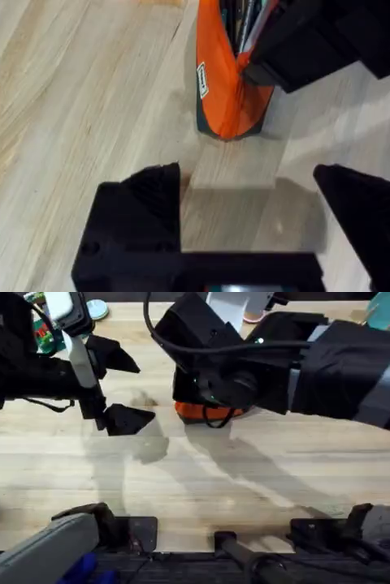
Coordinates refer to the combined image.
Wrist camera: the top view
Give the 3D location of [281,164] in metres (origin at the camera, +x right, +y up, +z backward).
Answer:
(0.101, -0.022, -0.351)

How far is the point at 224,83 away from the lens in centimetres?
28.8

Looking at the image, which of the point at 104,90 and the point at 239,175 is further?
the point at 104,90

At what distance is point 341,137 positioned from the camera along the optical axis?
1.161 ft

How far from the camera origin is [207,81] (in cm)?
31.7

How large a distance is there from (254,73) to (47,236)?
0.30 m

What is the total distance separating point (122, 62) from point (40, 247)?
0.839 ft

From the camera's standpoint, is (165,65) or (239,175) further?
(165,65)

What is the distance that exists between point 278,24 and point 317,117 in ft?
0.67

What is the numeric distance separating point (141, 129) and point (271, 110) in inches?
6.40

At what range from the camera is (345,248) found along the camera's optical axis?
1.070ft

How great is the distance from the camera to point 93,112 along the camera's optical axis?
1.253 ft

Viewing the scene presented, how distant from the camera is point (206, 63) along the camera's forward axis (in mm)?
313

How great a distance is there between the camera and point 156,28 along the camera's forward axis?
1.324 feet

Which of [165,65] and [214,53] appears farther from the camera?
[165,65]

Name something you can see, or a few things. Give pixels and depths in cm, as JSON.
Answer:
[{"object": "bag", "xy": [217, 81], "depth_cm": 29.8}]

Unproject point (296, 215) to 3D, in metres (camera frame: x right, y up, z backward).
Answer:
(0.113, -0.078, -0.337)

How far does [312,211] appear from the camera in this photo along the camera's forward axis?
0.34 m
